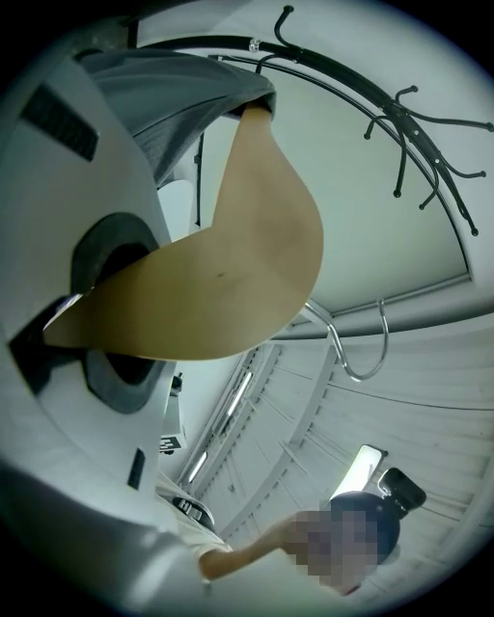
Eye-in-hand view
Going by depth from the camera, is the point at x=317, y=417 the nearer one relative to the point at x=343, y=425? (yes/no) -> no
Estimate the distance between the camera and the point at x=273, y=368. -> Approximately 9.9ft.
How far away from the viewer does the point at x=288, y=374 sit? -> 8.0ft from the camera.
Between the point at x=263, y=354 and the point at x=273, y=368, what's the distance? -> 2.2ft or so.
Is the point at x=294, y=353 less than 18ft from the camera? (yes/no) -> yes
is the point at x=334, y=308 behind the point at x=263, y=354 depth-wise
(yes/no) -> no
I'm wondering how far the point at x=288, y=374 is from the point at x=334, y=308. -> The distance is about 4.8ft.
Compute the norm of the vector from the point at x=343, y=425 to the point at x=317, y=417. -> About 1.2ft.
